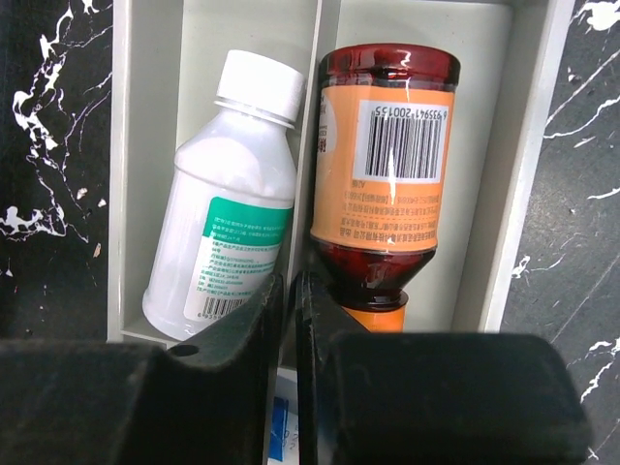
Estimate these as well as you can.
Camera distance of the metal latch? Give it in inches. I can't spot any metal latch.
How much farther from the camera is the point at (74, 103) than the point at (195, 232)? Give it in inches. approx. 2 in
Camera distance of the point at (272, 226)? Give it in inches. approx. 5 in
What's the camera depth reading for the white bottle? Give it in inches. approx. 5 in
